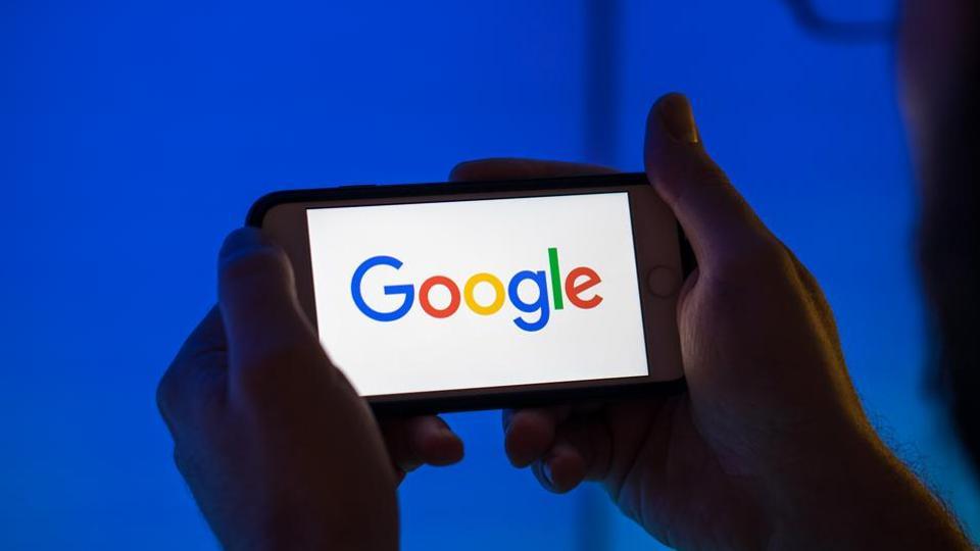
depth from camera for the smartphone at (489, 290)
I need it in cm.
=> 37.1 cm
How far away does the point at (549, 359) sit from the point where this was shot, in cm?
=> 37.2 cm
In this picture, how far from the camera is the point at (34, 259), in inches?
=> 17.2 in
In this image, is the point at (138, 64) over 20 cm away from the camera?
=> yes
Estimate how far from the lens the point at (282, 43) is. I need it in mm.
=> 450 mm
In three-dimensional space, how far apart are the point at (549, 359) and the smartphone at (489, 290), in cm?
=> 2.9 cm
